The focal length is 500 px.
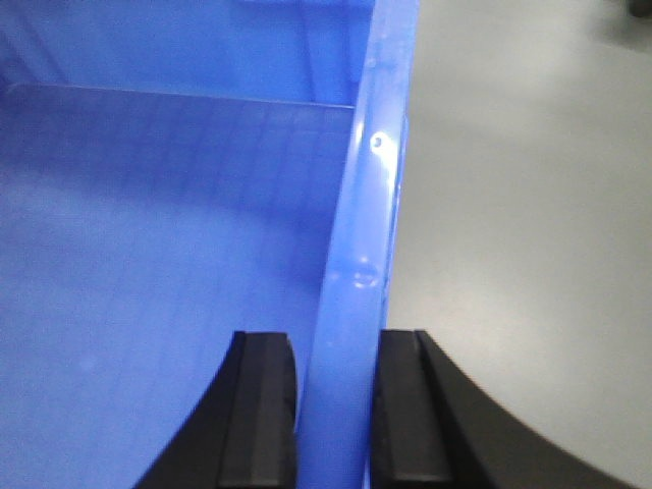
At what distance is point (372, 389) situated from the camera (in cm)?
10.6

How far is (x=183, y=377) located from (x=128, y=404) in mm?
29

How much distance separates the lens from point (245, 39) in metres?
0.327

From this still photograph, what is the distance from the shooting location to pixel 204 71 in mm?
344

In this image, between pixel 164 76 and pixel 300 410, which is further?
pixel 164 76

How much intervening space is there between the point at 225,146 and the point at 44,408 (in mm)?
185

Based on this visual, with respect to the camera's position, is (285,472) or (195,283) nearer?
(285,472)

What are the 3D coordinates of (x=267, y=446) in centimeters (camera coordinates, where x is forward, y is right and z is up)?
(7.8, -0.9, -3.4)

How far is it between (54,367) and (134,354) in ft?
0.164

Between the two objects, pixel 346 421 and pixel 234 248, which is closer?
pixel 346 421

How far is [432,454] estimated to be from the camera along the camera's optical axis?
0.080 m

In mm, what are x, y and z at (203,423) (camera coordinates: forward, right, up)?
(81, -20, -31)

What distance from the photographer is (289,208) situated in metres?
0.328

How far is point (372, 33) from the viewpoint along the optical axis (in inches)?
7.49

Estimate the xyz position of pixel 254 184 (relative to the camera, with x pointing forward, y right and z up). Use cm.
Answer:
(32.6, -4.7, 2.8)

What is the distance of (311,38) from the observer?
0.337m

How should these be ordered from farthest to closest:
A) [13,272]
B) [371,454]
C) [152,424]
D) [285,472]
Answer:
[13,272], [152,424], [371,454], [285,472]

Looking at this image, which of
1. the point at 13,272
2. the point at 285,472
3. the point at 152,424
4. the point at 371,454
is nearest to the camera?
the point at 285,472

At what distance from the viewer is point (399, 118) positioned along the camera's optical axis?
6.13 inches

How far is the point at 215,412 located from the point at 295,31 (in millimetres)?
302

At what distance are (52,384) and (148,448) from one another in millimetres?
67

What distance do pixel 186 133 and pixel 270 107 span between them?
0.060 meters

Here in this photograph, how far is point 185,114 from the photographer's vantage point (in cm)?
35.1
